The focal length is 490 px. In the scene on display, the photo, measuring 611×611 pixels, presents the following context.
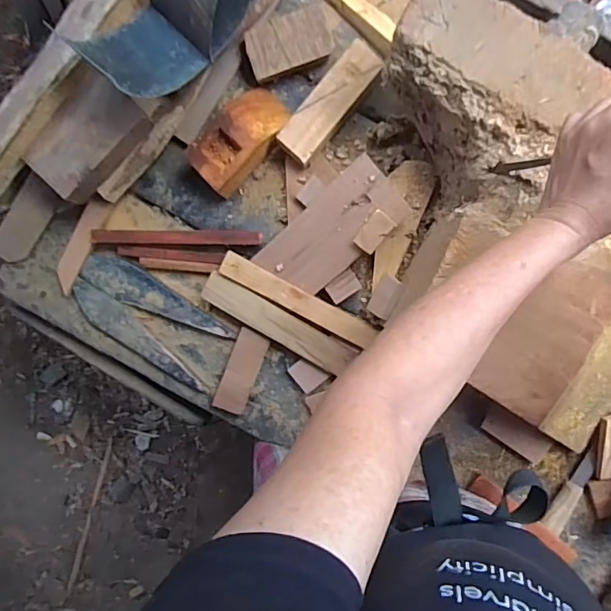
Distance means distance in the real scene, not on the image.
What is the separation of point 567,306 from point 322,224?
0.961 feet

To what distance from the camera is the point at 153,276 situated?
2.200ft

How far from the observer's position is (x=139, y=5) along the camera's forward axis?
584 millimetres

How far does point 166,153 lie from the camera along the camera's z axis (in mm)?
659

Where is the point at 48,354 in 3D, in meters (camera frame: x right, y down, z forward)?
(-0.675, 0.133, 1.314)

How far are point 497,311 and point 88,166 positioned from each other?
48.7cm

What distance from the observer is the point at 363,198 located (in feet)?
1.95

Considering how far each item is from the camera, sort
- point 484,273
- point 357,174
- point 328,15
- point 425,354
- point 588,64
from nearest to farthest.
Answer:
point 425,354, point 484,273, point 588,64, point 357,174, point 328,15

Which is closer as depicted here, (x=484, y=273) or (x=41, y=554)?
(x=484, y=273)

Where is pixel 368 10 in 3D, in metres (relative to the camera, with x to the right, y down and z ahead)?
(0.079, -0.361, 0.640)

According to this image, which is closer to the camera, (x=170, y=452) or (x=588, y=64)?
(x=588, y=64)

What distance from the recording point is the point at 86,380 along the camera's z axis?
132.4 centimetres

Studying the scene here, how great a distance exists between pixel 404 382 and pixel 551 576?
13.2 cm

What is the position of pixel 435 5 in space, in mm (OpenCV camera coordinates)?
(123, -281, 489)

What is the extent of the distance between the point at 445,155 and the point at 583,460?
43.4 cm

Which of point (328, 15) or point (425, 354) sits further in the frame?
point (328, 15)

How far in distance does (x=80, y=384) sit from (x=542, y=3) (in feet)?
4.18

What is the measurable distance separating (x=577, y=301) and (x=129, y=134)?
52.3 cm

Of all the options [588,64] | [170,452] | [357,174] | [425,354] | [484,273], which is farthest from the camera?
[170,452]

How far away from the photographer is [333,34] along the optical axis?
2.147ft

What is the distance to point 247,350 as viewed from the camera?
2.160 ft

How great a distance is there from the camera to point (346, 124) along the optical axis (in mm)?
647

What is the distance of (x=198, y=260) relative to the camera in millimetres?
652
